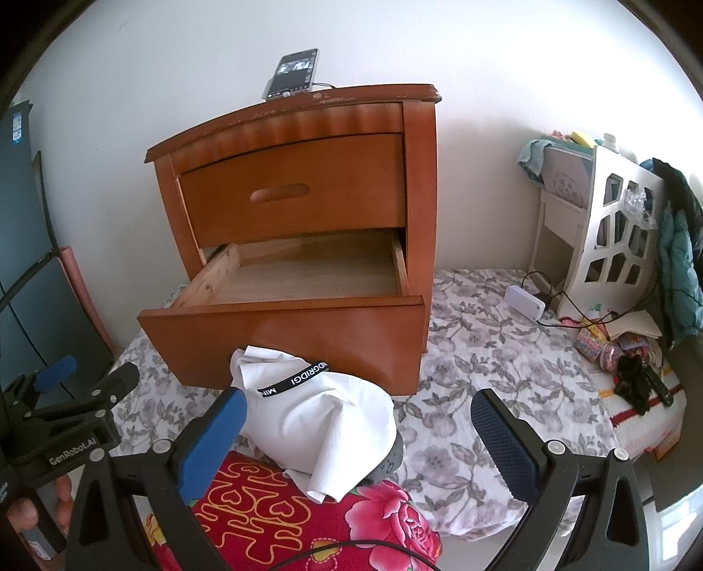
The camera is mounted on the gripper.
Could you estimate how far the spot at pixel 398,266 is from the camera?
38.1 cm.
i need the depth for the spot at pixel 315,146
33.5 cm.
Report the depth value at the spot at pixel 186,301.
38.6 cm.
